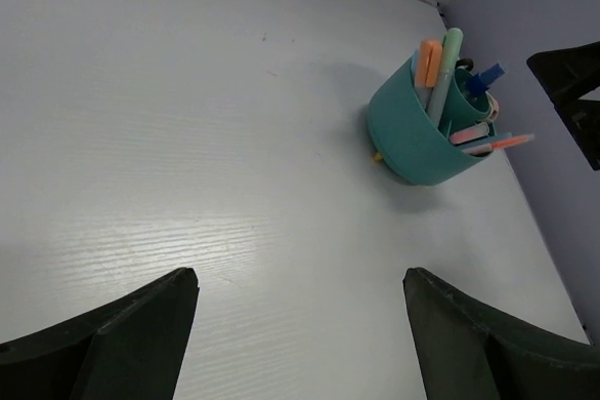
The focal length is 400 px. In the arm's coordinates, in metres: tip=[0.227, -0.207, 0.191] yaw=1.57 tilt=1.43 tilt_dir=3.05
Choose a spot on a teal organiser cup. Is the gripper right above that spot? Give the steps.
Teal organiser cup: pixel (413, 148)
Where the gripper would land: (170, 360)
Error right in the picture ≈ 0.210 m
Error up in the picture ≈ 0.241 m
Picture right, in the arm's axes = (cos(yaw), sin(yaw)) = (cos(1.57), sin(1.57)) = (0.001, 1.000)
Picture up, in the arm's axes = (-sin(yaw), cos(yaw)) = (-1.000, 0.001)
Move = error right · picture right + error up · picture up = 0.210 · (0.001, 1.000) + 0.241 · (-1.000, 0.001) = (-0.241, 0.210) m
New position = tip + move = (0.227, -0.207) + (-0.241, 0.210) = (-0.014, 0.003) m
Length of the move = √((-0.241)² + 0.210²) = 0.320 m
Lined up (within 0.02 m)? 0.320 ≥ 0.02, so no
